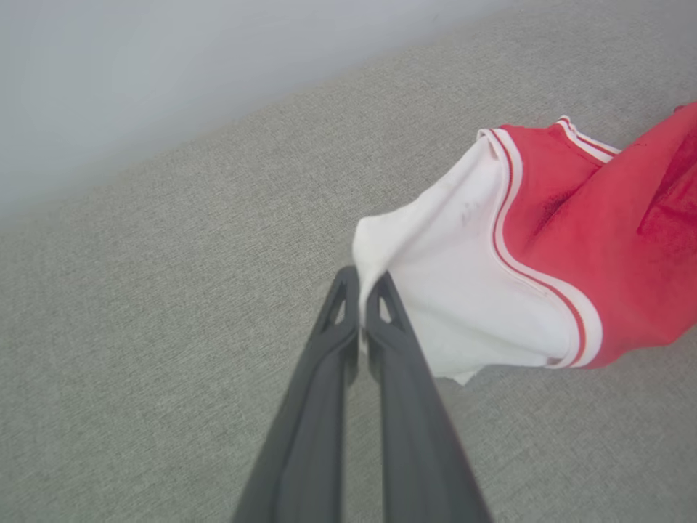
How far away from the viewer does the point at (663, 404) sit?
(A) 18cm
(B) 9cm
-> (A) 18cm
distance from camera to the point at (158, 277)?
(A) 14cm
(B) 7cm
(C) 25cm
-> (C) 25cm
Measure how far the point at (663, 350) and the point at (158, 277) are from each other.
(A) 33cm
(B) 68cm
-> (A) 33cm
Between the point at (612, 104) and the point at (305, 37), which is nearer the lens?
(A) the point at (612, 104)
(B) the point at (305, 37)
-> (A) the point at (612, 104)
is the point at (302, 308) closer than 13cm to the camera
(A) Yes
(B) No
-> (B) No
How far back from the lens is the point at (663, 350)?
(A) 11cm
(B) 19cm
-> (B) 19cm
